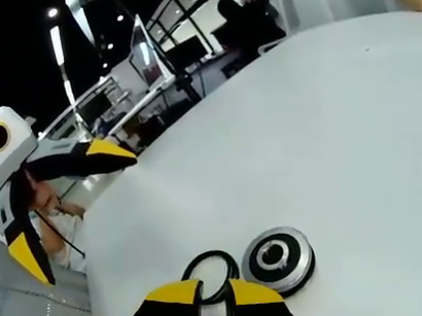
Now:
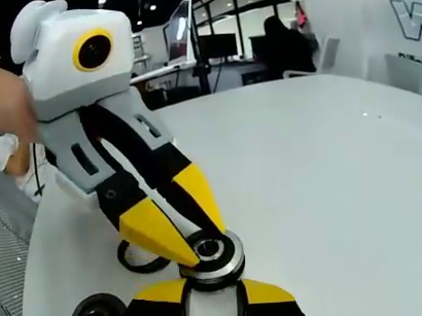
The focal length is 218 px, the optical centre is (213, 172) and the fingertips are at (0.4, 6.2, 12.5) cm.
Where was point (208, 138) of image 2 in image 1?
[210, 146]
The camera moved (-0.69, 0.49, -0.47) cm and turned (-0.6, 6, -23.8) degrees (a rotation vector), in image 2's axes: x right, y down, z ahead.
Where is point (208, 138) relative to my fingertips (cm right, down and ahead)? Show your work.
Same point in image 1: (210, 146)
Lens distortion: small
Without the rotation = (210, 146) rotated by (0.6, -6, 23.8) degrees = (199, 140)
Disparity in x = 199 - 208 = -9 px, too small to triangulate
Depth ≈ 34.3 cm
Right of the camera = (x - centre x) × depth / focal length = (208 - 213) × 34.3 / 218 = -0.8 cm
Down from the camera = (y - centre y) × depth / focal length = (138 - 172) × 34.3 / 218 = -5.3 cm
From the fingertips = (right, down, depth) - fingertips = (-0.8, -5.3, 34.3) - (0.4, 6.2, 12.5) = (-1.2, -11.5, 21.8) cm
Is that point where the fingertips would close? no
